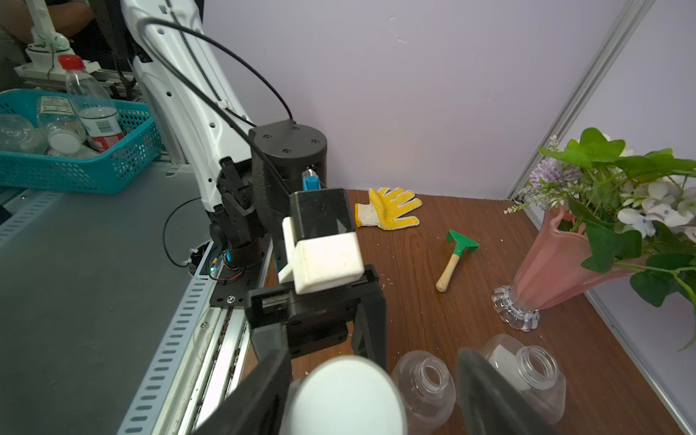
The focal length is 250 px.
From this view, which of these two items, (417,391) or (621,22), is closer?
(417,391)

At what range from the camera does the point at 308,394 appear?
0.078 m

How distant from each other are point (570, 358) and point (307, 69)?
0.764 m

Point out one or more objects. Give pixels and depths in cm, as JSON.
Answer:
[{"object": "square bottle", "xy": [534, 372], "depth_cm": 27.0}, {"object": "teal basket", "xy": [72, 166], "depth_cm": 57.0}, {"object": "small bottle", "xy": [424, 381], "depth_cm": 24.7}]

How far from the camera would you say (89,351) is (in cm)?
39.4

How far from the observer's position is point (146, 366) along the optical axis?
385 mm

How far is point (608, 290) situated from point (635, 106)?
0.368m

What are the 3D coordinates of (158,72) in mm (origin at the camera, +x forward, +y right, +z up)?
(306, -220, 157)

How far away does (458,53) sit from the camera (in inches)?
21.49

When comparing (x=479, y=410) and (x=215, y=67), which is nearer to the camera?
(x=479, y=410)

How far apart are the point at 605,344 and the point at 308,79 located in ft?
2.665

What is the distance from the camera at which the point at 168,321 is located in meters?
0.433

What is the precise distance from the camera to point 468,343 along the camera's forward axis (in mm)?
443

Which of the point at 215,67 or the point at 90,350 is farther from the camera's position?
the point at 90,350

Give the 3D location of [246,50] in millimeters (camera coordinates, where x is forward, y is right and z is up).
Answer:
(556, -217, 335)

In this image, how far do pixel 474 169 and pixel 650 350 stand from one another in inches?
20.03

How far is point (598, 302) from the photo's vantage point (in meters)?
0.525

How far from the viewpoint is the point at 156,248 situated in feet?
1.746
